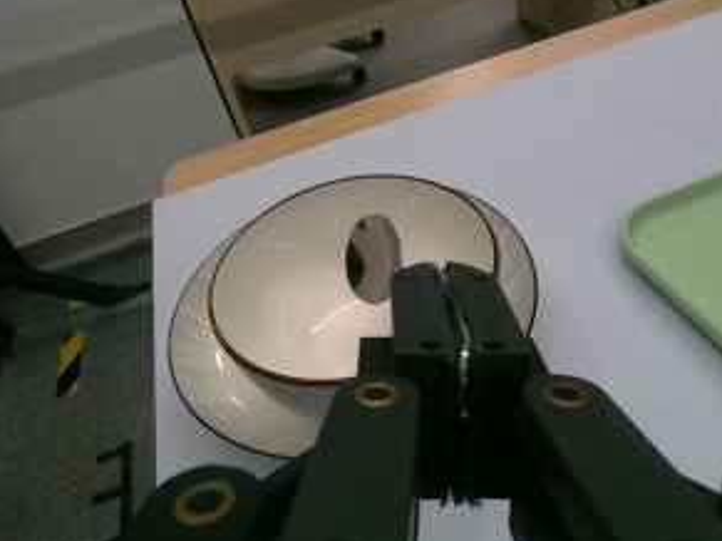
[INFO] the point at column 55, row 254 depth: 57 inches.
[INFO] the point at column 648, row 229 range from camera: 11 inches.
[INFO] measured depth of the point at column 475, row 519: 8 inches.
[INFO] nearer to lens (the point at column 661, row 251 / the point at column 70, row 413): The point at column 661, row 251.
[INFO] the point at column 246, row 93 distance from lens: 78 inches.
[INFO] the point at column 499, row 165 z-depth: 14 inches.
[INFO] spatial distance the point at column 246, row 93 to the point at column 661, row 251: 75 inches.
